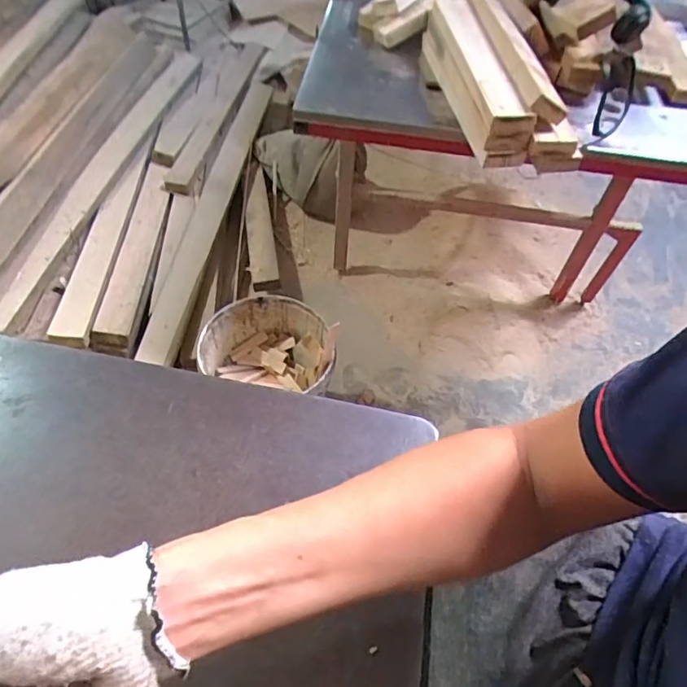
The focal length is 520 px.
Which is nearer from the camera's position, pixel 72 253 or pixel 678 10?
pixel 678 10

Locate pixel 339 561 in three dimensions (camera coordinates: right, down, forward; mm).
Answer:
(-2, 122, 292)

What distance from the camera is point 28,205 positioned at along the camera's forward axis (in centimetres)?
137.3

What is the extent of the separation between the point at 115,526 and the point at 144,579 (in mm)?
230

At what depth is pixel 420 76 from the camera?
1175mm

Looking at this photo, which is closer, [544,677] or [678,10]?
[544,677]

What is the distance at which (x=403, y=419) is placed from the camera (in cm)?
53.0

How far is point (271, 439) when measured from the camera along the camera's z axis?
508 mm

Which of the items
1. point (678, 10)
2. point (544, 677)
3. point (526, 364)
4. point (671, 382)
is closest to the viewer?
point (671, 382)

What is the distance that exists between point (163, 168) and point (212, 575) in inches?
66.44

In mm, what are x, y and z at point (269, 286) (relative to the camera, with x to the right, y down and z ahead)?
(-215, -163, 1503)

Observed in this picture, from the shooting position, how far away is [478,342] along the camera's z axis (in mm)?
1453

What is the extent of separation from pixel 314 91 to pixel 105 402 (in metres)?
0.793

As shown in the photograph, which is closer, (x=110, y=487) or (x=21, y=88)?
(x=110, y=487)

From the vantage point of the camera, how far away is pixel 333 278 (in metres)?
1.604

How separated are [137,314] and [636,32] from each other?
121.8cm

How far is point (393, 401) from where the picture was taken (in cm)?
137.9

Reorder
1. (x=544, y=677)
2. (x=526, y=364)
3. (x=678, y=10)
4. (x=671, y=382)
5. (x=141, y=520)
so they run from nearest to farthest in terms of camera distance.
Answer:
1. (x=671, y=382)
2. (x=544, y=677)
3. (x=141, y=520)
4. (x=678, y=10)
5. (x=526, y=364)

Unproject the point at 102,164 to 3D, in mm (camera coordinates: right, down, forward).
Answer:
(-773, -575, 1670)

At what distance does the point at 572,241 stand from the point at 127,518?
151.1cm

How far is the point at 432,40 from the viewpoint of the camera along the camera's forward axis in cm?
120.6

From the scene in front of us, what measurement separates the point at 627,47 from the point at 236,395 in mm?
862

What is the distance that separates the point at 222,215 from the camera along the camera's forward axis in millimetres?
1572
